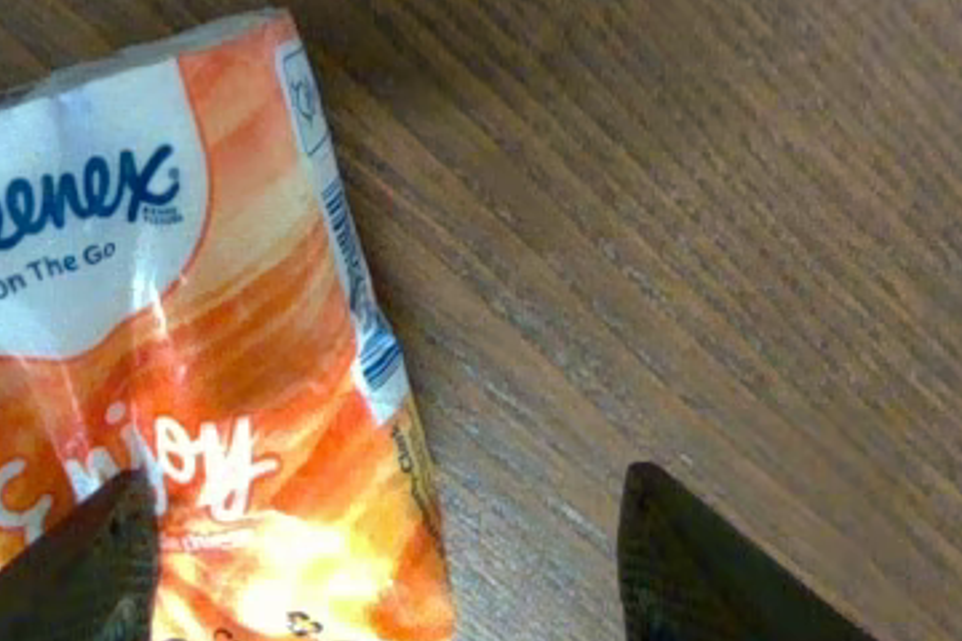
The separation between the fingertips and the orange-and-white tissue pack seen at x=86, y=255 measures 1.7 in.
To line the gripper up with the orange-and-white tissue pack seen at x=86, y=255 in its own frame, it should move 1.2 in left and 1.1 in up.
